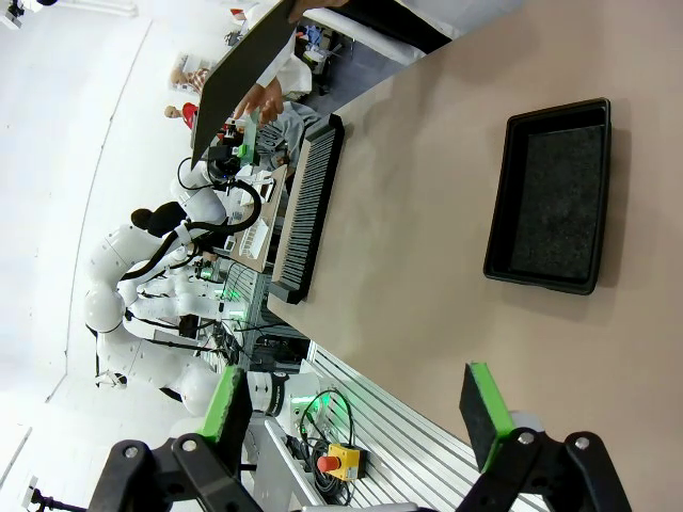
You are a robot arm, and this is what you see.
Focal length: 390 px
depth of the point at (40, 415)
I need it in cm. ~324.2 centimetres
depth of the point at (464, 142)
I need it in cm. ~50.9 centimetres
depth of the point at (497, 84)
I need it in cm. ~46.1 centimetres
